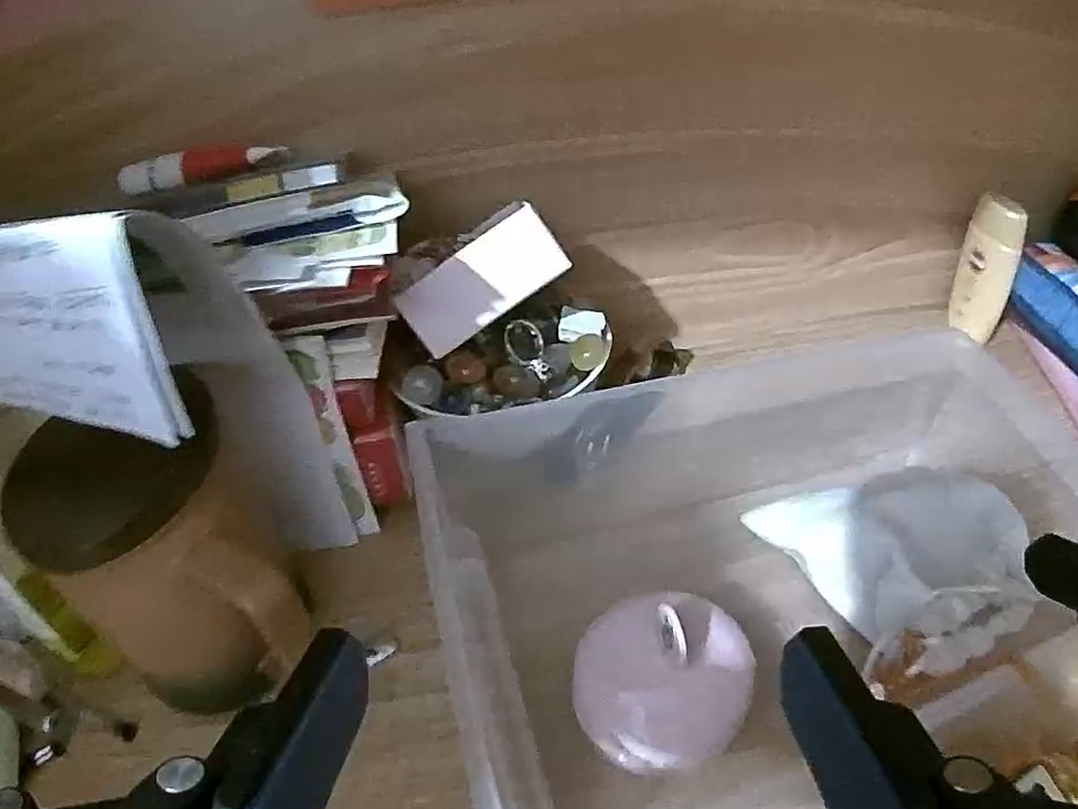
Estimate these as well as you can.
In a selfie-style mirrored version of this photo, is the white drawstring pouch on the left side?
Yes.
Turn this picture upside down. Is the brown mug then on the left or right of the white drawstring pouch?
Right.
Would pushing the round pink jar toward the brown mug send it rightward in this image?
No.
